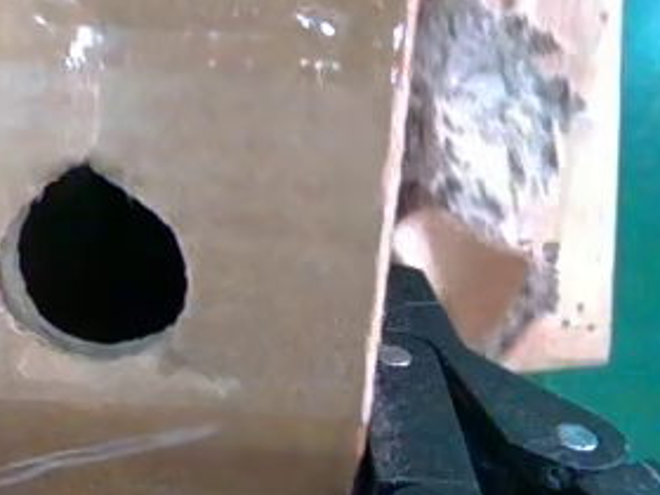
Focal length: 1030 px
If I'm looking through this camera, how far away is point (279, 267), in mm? That's 101 millimetres.
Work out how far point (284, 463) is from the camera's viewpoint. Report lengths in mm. Maybe 109 millimetres.
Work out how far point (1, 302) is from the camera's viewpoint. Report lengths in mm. Depth: 100 millimetres.
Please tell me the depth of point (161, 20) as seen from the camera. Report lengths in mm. About 92 millimetres from the camera.
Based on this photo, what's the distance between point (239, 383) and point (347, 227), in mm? Best guess: 20 millimetres.
